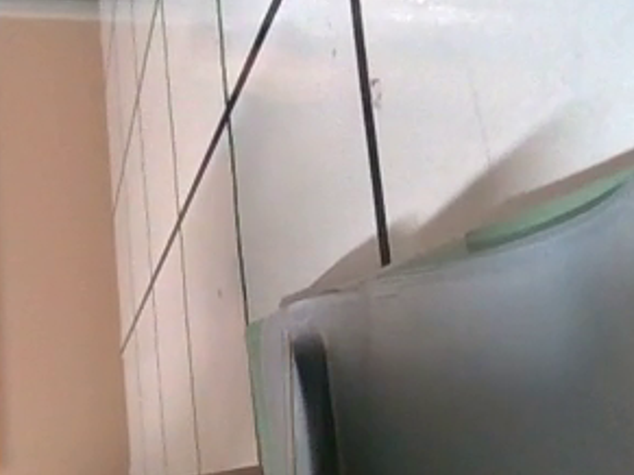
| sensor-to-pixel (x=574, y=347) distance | 0.08 m |
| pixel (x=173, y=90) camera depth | 0.34 m |
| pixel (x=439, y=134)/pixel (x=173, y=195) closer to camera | pixel (x=439, y=134) |
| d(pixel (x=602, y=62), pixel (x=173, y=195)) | 0.28 m |
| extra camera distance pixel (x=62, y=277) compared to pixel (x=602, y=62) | 0.60 m |
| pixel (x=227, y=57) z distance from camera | 0.24 m |
